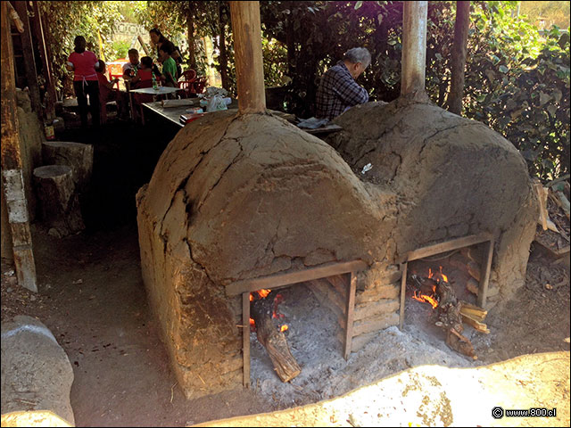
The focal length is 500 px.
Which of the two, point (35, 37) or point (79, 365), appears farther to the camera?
point (35, 37)

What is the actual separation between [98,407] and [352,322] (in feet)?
6.46

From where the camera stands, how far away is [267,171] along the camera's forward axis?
3256 mm

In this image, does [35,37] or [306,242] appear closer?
[306,242]

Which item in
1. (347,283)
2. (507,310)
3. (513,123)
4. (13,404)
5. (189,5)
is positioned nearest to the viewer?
(13,404)

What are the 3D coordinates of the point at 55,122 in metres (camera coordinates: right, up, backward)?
(-4.23, 1.68, -9.13)

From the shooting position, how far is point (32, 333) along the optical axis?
148 inches

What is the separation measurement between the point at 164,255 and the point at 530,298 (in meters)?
3.42

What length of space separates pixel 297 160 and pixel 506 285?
8.36 ft

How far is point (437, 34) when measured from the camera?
19.6 ft

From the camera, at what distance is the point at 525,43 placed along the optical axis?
559 cm

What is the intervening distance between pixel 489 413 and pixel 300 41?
6.05 meters

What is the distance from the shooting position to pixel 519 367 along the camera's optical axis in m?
3.92

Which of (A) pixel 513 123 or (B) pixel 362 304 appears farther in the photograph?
(A) pixel 513 123

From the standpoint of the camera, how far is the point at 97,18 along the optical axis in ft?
40.2

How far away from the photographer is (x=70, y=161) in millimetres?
6875

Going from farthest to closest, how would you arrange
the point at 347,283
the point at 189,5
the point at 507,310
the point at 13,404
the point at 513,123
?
the point at 189,5
the point at 513,123
the point at 507,310
the point at 347,283
the point at 13,404

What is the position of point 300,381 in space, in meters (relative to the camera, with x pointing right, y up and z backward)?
(0.11, -1.27, -3.76)

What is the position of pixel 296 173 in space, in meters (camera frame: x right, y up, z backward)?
(0.07, 0.27, -3.32)

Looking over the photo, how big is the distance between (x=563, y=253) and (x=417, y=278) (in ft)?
5.00

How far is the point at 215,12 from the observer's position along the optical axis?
886 cm

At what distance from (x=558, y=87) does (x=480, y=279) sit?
223 cm

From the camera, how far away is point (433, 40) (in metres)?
6.02
